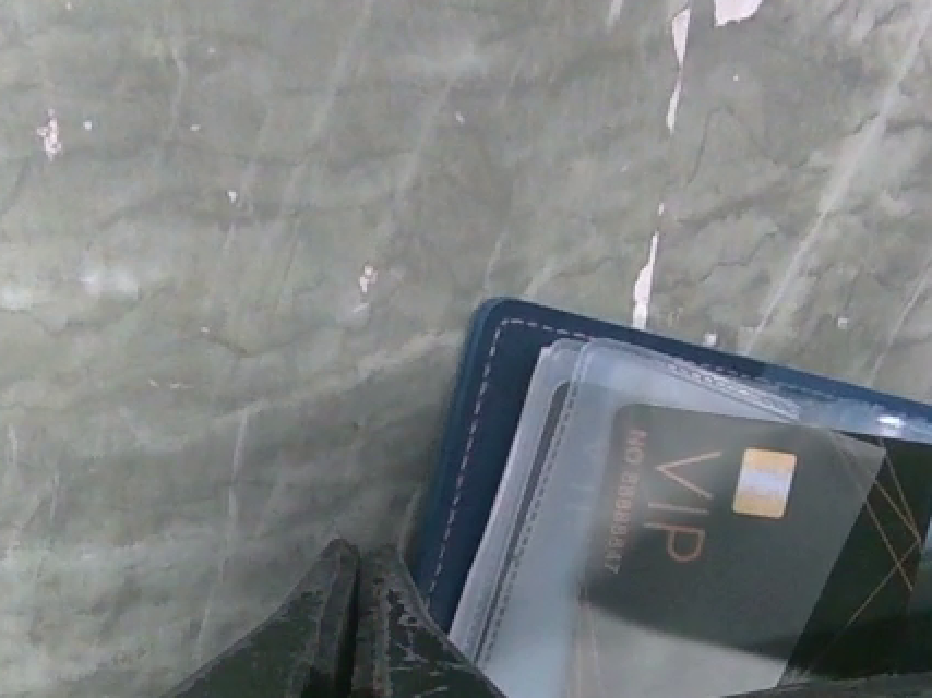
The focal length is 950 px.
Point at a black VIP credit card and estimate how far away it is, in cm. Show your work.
Pixel: (760, 518)
Edge pixels: (594, 510), (914, 571)
Size in pixels = √((914 - 594)² + (571 - 510)²) = 326 px
Physical size ≈ 5.8 cm
Depth = focal length × physical size / size in pixels = 950 × 5.8 / 326 = 16.9 cm
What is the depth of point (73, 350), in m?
0.13
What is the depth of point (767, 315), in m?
0.17
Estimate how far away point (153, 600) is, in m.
0.14
